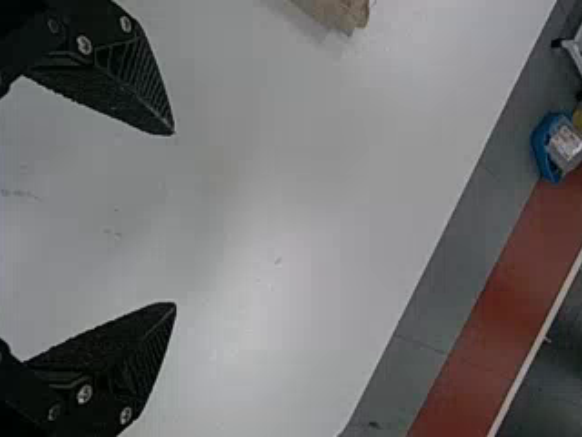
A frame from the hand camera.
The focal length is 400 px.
the table at pixel 297,308 vs the surface at 555,348, which is further away
Reply in plain English. The surface at 555,348 is the farther one.
which is deeper the surface at 20,314 or the surface at 401,239
Reply in plain English. The surface at 401,239.
How far is the surface at 482,237 from me, looking through this camera (centimeters)? Reply in plain English. Close to 177.8cm.
Need to know the nearer one: the surface at 426,22 or the surface at 457,268. Reply in plain English. The surface at 426,22, I think.
The surface at 377,195 is less than 50cm from camera, true? (Y/N) Y.
